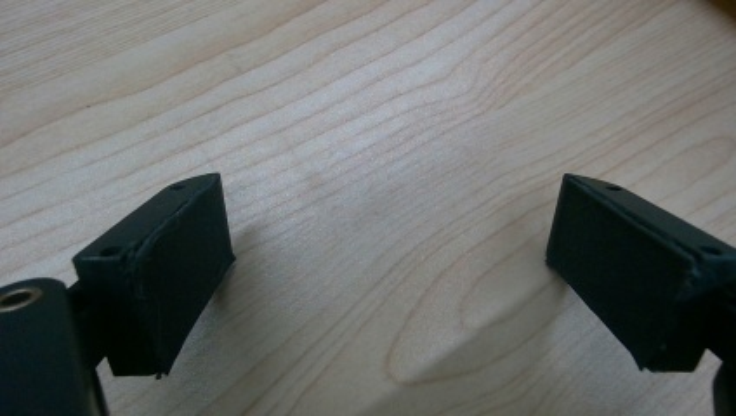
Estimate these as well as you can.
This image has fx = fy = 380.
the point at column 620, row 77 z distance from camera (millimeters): 131
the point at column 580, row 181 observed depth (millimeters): 84
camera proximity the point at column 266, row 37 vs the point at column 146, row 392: point at column 146, row 392
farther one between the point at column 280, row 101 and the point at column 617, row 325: point at column 280, row 101
